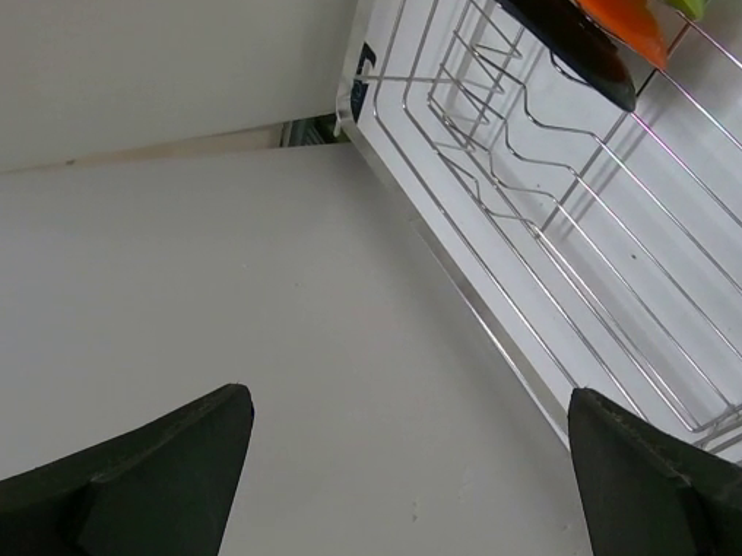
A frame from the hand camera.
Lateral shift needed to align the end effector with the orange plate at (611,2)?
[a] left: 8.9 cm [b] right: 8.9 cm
[b] right: 8.9 cm

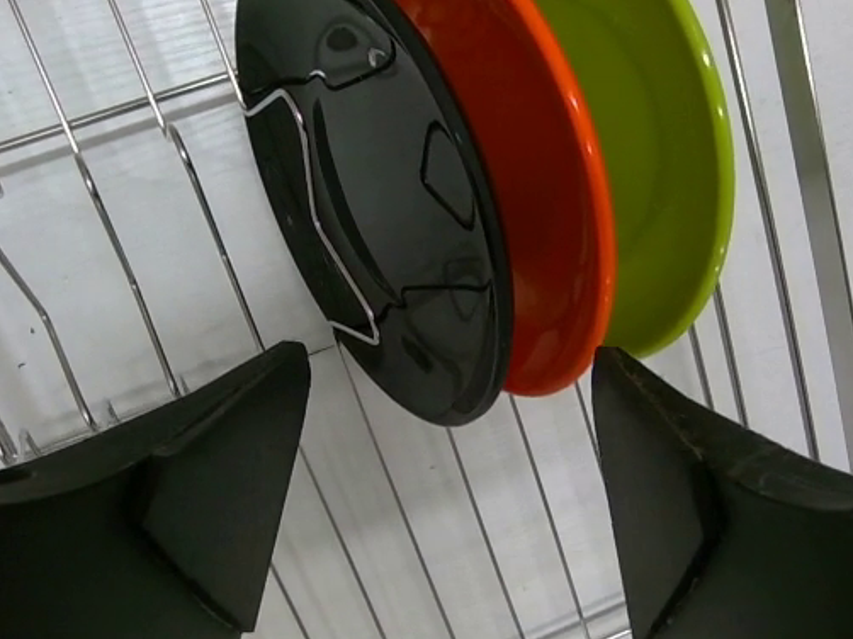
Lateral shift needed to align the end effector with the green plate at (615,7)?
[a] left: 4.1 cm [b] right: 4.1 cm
[b] right: 4.1 cm

